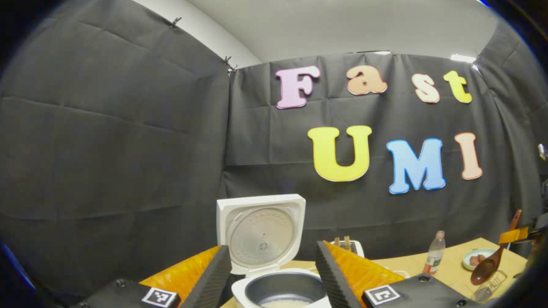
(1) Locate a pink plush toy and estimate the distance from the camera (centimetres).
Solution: Not in frame.
